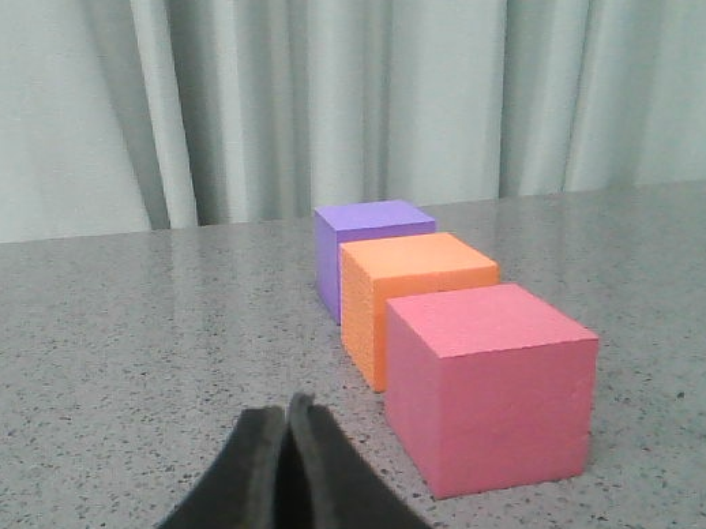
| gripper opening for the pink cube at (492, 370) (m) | 0.08 |
